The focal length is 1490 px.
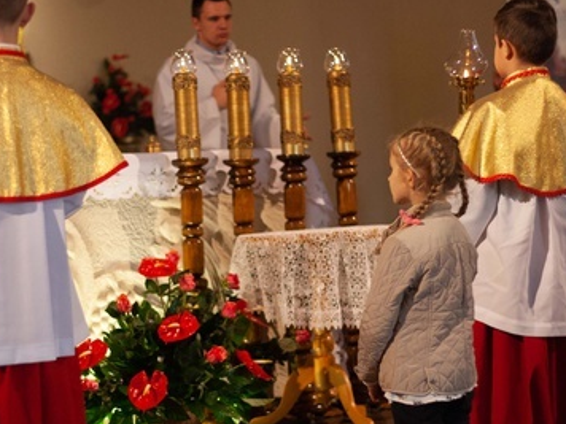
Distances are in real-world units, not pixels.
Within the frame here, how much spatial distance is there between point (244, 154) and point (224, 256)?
0.47 meters

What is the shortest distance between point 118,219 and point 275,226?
98 cm

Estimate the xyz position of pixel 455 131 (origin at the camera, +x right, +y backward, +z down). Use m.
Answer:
(0.53, -4.60, -0.25)

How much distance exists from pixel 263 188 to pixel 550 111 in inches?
85.5

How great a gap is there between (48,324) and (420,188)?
1023 mm

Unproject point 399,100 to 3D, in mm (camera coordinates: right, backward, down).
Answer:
(883, -11333, -842)

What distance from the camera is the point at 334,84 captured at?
20.3ft

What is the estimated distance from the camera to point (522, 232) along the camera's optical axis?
15.1ft

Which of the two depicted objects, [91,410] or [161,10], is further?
[161,10]

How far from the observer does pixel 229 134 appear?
6.02 m

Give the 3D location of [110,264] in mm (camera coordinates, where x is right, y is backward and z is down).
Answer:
(-670, -5746, 204)

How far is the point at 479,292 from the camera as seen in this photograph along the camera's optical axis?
182 inches

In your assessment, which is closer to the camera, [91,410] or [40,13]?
[91,410]

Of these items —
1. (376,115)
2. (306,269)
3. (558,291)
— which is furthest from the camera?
(376,115)

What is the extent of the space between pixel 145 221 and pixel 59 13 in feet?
13.0

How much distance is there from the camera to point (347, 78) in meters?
6.18

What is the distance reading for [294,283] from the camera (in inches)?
215

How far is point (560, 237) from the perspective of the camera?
4647mm

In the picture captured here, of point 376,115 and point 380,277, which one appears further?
point 376,115

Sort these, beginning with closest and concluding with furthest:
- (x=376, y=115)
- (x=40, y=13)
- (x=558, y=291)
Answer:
(x=558, y=291) → (x=40, y=13) → (x=376, y=115)

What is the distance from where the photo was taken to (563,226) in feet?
15.3

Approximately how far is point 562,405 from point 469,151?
33.2 inches

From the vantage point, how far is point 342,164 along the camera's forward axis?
20.4 ft
